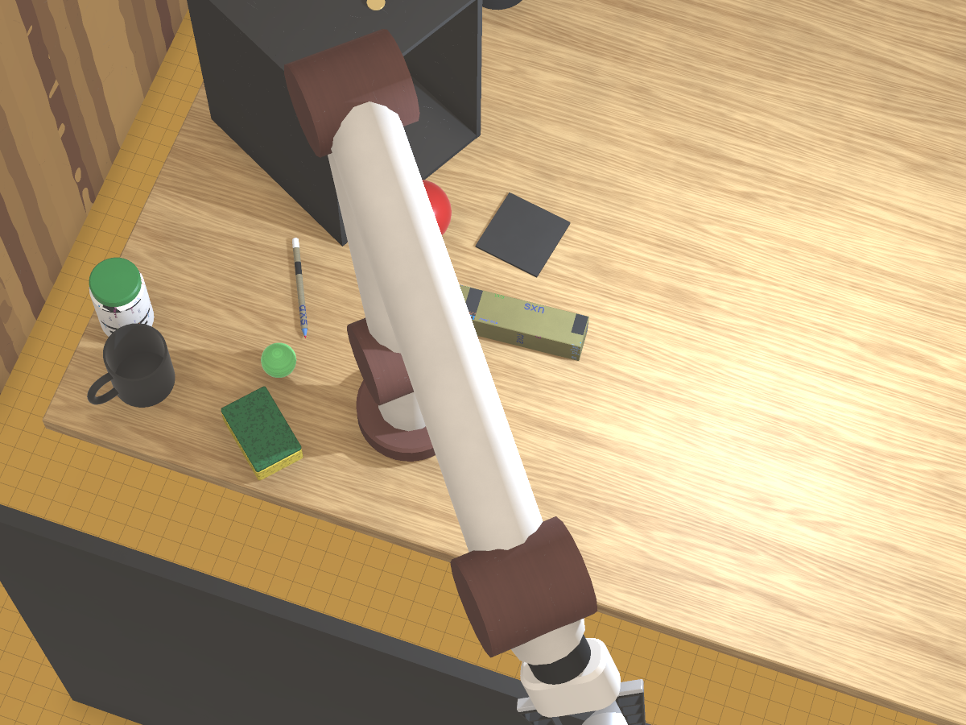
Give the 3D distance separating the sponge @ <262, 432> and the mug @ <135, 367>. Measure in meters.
I get 0.19 m.
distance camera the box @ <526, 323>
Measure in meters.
2.59 m.
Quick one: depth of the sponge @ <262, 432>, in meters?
Somewhere near 2.54 m.
